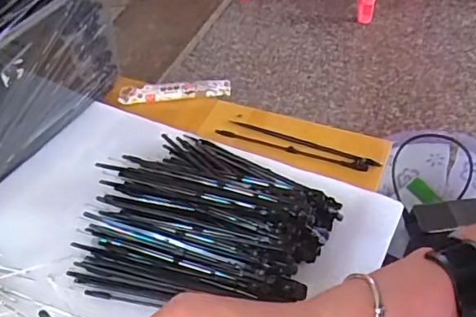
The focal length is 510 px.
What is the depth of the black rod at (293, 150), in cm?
56.3
